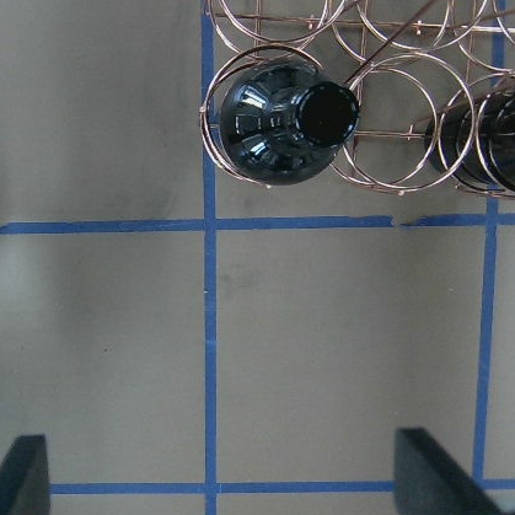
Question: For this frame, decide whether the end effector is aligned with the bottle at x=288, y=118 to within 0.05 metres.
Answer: No

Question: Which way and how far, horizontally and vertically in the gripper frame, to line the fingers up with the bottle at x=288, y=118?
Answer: 3.6 centimetres right and 9.7 centimetres up

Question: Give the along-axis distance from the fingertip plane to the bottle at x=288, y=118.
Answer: ~9.2 centimetres

